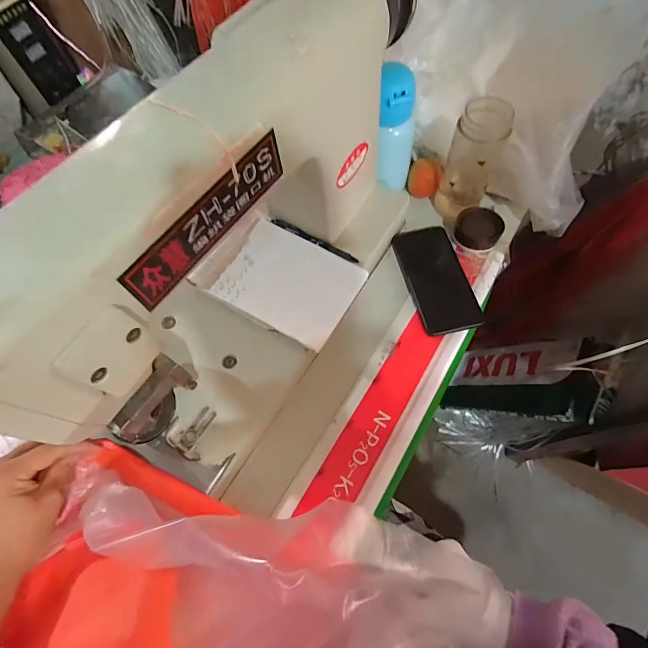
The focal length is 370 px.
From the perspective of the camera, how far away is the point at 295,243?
0.488m

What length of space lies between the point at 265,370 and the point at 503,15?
66.1 cm

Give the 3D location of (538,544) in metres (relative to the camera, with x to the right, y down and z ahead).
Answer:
(0.566, 0.581, 0.965)

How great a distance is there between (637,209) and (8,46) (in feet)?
5.506

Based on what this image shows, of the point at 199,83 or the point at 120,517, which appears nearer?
the point at 199,83

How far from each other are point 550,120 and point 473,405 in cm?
66.7

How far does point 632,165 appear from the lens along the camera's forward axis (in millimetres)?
732

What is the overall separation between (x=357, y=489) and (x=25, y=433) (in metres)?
0.312

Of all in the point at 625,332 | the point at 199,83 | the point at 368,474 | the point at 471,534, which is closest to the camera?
the point at 199,83

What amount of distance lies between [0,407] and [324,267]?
34.5 cm

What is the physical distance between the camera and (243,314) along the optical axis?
453mm

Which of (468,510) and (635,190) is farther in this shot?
(468,510)

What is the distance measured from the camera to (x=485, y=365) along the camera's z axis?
102.1cm

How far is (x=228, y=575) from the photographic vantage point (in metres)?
0.237

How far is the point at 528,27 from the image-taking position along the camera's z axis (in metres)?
0.681

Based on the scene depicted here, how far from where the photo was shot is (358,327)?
505 millimetres

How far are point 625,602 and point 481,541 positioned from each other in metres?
0.342

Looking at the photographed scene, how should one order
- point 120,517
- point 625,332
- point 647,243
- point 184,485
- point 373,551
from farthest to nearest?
point 625,332 → point 647,243 → point 184,485 → point 120,517 → point 373,551

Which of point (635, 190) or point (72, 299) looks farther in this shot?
point (635, 190)

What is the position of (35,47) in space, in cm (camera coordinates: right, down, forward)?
(-89.6, -85.8, 113.5)

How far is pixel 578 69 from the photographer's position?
705mm

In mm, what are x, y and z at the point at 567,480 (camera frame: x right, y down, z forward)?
(680, 438, 1022)

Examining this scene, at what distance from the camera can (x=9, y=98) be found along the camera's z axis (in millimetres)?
1195
